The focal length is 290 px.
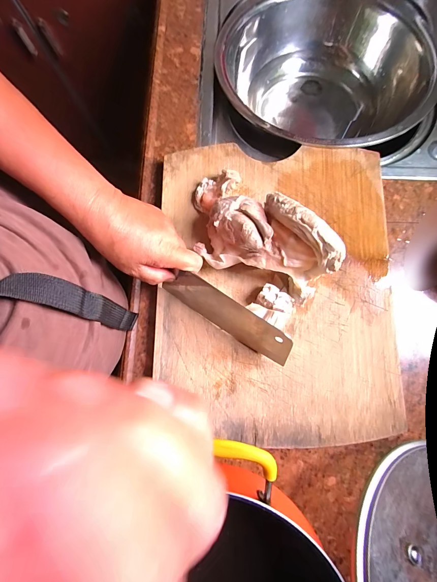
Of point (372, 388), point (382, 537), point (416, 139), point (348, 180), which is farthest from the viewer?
point (416, 139)

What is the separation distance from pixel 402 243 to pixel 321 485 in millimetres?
330

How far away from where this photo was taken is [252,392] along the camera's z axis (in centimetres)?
34.2

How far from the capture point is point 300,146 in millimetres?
394

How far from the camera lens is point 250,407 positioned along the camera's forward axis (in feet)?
1.109

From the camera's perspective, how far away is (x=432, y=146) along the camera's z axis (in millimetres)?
418

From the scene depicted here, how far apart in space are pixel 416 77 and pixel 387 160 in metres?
0.155

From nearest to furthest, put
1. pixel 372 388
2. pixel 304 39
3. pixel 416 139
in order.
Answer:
pixel 372 388, pixel 416 139, pixel 304 39

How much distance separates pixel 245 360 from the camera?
13.85 inches

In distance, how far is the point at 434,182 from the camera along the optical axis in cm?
39.8

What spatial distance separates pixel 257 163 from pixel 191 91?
6.78 inches

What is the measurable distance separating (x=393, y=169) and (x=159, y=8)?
17.76 inches

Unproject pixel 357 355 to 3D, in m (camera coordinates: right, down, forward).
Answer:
(0.168, 0.078, 0.345)

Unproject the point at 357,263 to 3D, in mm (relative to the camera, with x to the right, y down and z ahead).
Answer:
(179, -36, 366)

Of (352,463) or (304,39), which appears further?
(304,39)

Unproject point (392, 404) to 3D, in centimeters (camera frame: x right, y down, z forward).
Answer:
(20.1, 13.2, 33.1)

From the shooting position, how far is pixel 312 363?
0.346m

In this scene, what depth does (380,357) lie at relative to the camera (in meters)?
0.343

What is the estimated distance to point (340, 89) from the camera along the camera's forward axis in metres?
0.527

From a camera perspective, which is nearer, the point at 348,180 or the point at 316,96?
the point at 348,180

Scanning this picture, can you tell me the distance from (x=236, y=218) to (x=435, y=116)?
364 millimetres

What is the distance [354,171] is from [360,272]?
0.141 metres
